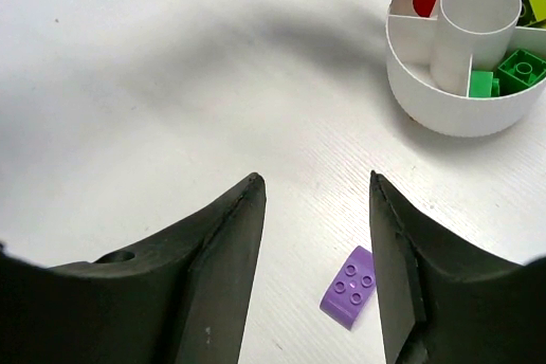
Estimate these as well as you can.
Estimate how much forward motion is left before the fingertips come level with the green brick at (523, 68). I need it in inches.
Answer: 7.5 in in the pointing direction.
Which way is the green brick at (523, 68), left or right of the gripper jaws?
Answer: Right.
